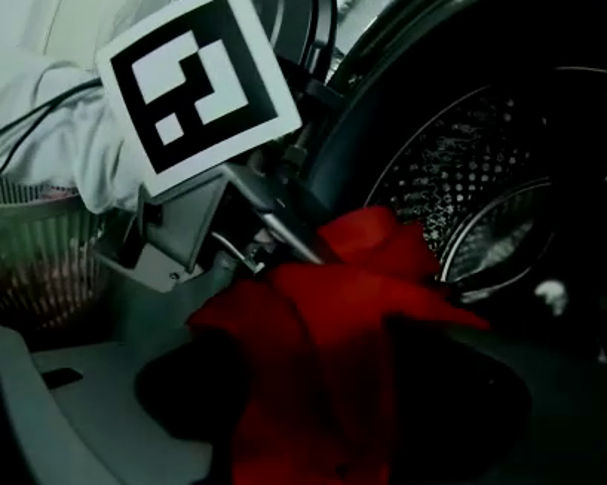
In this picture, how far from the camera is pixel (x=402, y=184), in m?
0.374 m

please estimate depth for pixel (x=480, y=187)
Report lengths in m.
0.391 m

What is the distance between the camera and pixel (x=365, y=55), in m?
0.182 m

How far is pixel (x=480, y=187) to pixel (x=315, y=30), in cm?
45.1 cm

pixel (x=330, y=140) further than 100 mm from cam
yes

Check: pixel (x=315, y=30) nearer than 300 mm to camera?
yes

